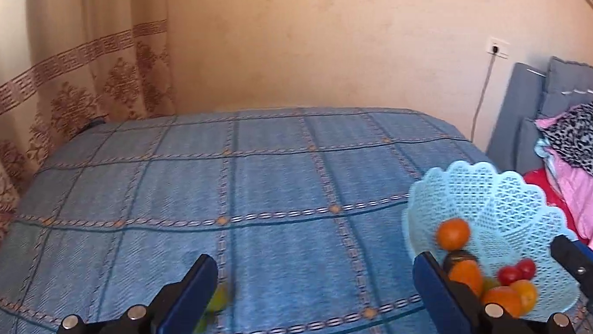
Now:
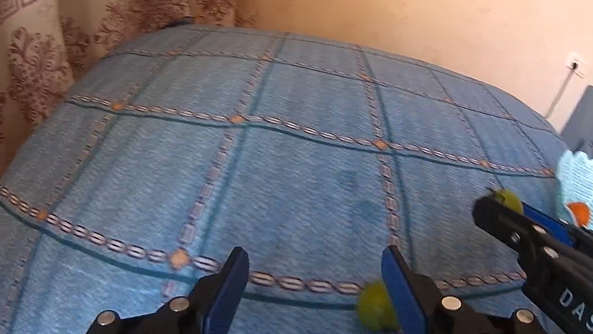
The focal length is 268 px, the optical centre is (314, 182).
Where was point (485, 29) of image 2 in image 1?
[391, 43]
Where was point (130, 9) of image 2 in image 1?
[52, 119]
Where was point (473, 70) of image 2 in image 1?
[389, 86]
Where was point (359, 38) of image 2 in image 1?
[269, 86]
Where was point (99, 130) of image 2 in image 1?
[39, 243]
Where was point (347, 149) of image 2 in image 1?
[191, 232]
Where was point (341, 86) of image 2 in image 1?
[200, 170]
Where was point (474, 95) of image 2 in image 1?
[350, 129]
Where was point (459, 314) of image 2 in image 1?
on the gripper
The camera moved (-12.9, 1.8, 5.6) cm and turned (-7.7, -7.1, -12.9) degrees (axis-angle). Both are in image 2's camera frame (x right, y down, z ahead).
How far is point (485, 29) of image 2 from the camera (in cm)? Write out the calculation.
In image 1: (391, 43)
Lens distortion: too large to triangulate
Depth ≈ 81.0 cm
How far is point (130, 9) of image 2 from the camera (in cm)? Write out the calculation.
In image 1: (52, 119)
Lens distortion: too large to triangulate
Depth ≈ 34.0 cm
